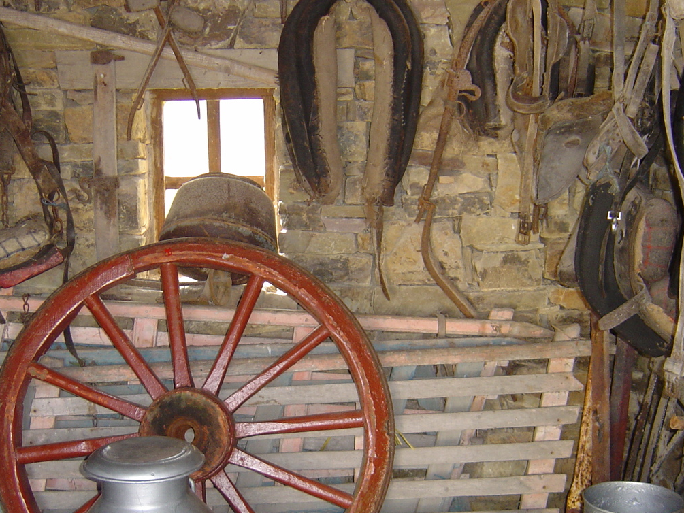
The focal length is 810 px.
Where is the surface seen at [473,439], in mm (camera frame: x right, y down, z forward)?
(564, 787, 3498)

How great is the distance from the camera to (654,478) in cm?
308

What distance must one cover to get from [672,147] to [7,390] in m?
2.42

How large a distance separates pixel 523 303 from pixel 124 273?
1.69 m

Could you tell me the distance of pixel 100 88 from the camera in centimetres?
345

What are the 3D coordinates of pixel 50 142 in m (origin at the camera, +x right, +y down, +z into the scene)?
(-1.24, -0.49, 3.43)

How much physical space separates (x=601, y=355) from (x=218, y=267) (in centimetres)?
162

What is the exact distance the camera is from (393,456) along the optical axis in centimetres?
292

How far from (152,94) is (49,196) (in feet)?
2.22

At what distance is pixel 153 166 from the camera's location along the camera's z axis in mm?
3724

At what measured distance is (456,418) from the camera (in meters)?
3.34

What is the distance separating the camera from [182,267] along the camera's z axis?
3367 mm

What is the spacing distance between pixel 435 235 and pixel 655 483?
1.30m

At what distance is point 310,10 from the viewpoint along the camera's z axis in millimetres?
3289

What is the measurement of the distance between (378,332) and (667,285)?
1.14 meters

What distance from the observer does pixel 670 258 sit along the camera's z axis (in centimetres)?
297

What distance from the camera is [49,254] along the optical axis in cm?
339

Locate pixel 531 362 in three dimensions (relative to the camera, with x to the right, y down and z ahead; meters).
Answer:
(0.81, 0.46, 3.56)
